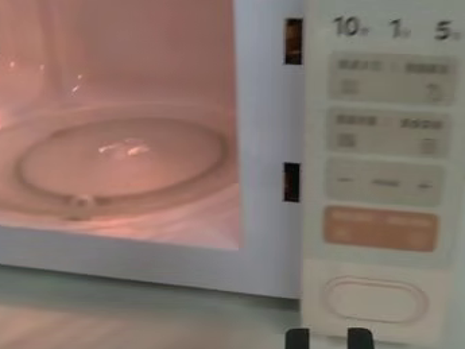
What depth would a depth sensor at the camera report for the button? Answer: 28.6 centimetres
how long is the button Answer: 5.5 centimetres
